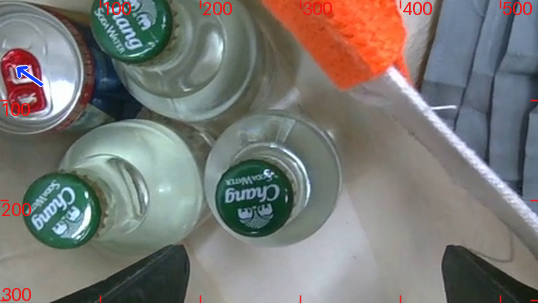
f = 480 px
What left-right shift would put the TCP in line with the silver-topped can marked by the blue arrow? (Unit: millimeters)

119 to the left

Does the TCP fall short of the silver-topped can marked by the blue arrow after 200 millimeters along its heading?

No

